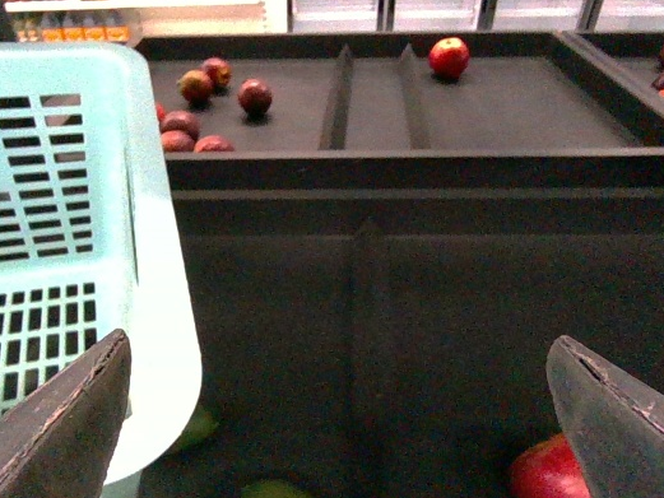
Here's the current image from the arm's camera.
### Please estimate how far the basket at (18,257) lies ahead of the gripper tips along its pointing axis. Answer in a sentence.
The along-axis distance from the fingertips to the basket at (18,257) works out to 280 mm.

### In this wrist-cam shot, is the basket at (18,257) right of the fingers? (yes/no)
No.

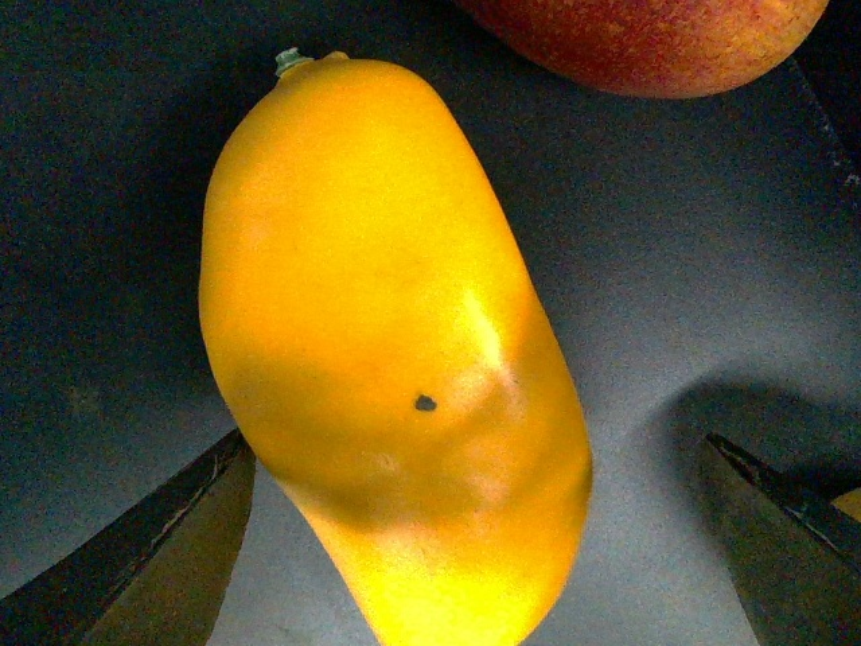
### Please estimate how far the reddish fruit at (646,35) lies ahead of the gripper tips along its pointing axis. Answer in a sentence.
The along-axis distance from the fingertips to the reddish fruit at (646,35) works out to 25 mm.

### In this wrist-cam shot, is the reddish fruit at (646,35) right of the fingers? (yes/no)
Yes.

